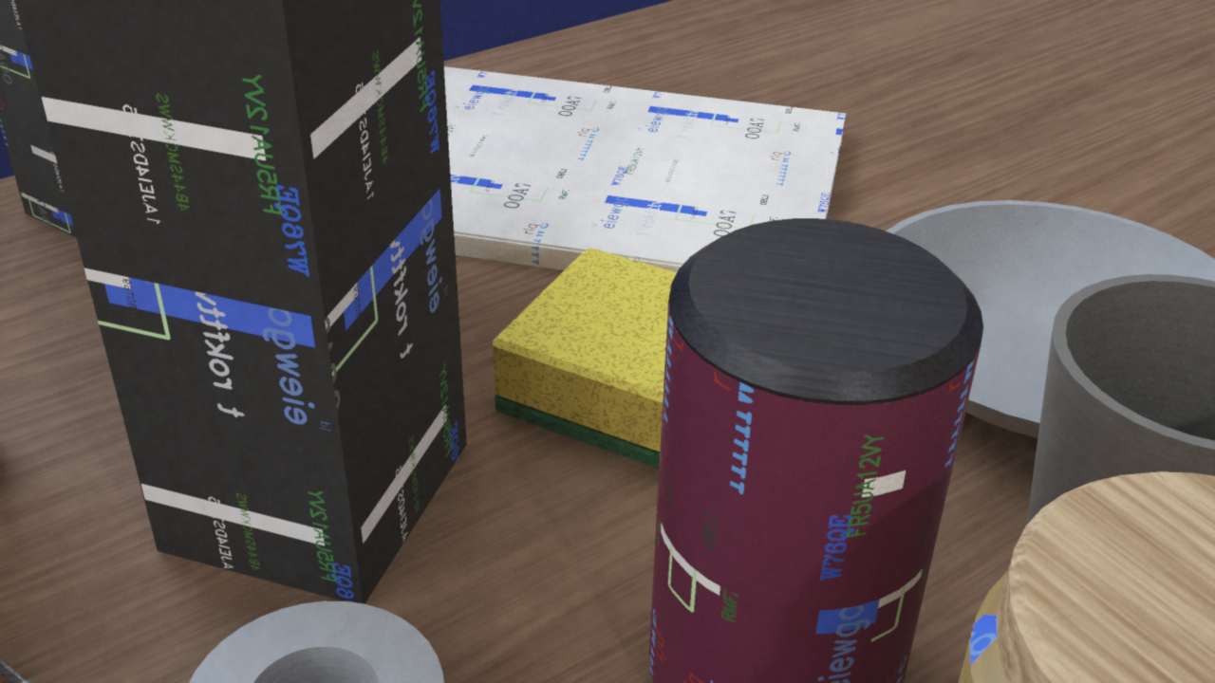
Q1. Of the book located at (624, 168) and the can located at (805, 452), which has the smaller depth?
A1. The can is the nearer one.

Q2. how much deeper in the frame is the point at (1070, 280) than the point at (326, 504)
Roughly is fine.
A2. 14 cm behind.

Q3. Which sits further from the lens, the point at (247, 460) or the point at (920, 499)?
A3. Farther: the point at (247, 460)

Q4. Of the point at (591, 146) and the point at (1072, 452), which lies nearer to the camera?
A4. It looks like the point at (1072, 452) is nearer.

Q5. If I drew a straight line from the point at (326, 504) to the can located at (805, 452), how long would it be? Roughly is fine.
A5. roughly 14 cm

